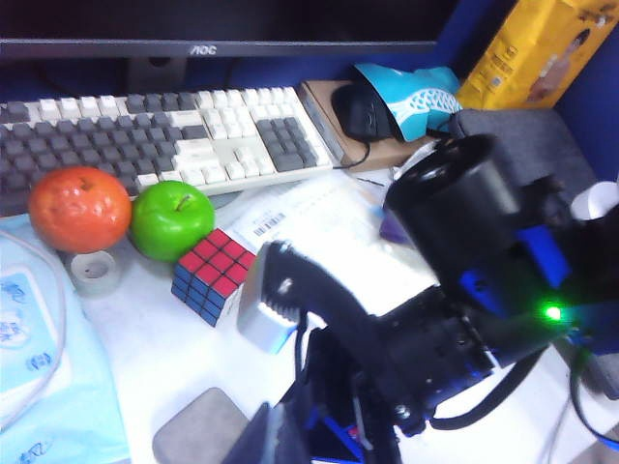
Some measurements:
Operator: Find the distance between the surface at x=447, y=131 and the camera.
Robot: It's about 68.8 centimetres away.
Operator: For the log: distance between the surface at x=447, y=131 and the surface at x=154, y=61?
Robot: Straight line: 43.3 centimetres.
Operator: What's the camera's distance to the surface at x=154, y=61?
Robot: It's 49.0 centimetres away.
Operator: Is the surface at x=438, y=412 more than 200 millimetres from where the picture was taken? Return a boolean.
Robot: True
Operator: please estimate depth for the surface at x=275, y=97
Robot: Estimated at 58.7 centimetres.
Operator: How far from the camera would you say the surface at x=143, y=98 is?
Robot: About 50.4 centimetres from the camera.
